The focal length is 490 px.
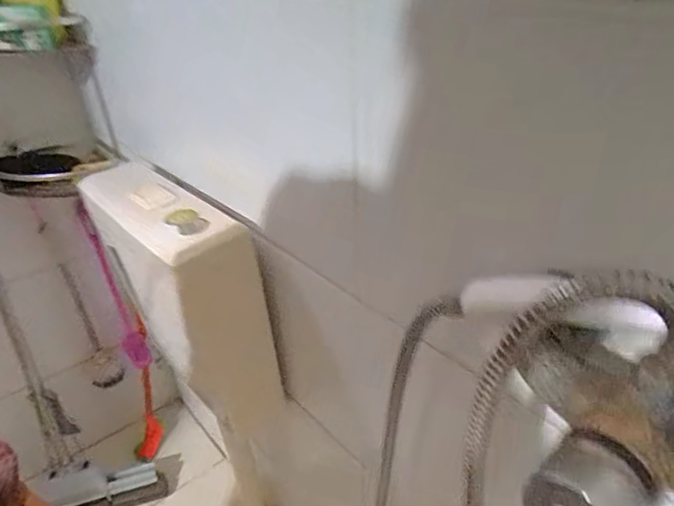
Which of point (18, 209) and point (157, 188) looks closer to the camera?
point (157, 188)

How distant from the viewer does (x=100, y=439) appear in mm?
1210

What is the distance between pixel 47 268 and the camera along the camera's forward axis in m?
1.112

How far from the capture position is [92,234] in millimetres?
1090

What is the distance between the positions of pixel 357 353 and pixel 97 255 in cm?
75.6

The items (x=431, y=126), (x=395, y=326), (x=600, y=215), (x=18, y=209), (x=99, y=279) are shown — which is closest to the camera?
(x=431, y=126)

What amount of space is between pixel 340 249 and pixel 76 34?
2.260 ft

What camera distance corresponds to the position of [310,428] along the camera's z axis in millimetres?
1170

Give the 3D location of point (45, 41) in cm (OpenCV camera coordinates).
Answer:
(-48.0, -35.0, 80.4)

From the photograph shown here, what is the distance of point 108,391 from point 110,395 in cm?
1.1

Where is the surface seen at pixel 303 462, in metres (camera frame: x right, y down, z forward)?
(-0.080, 0.500, 1.163)

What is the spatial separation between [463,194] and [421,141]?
0.068 metres

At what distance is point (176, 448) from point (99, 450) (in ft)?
0.711

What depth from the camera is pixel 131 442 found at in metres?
1.230

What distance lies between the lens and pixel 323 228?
0.543 metres

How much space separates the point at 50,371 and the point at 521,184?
122.1 centimetres

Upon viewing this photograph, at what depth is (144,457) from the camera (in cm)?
128.8

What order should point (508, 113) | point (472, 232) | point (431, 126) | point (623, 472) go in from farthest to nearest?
point (472, 232), point (431, 126), point (508, 113), point (623, 472)

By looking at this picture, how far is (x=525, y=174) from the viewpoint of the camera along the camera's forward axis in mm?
339

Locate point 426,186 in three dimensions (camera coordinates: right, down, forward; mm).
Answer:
(74, -55, 400)

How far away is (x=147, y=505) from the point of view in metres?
1.186

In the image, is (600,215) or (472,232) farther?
(472,232)

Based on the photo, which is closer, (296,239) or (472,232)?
(472,232)
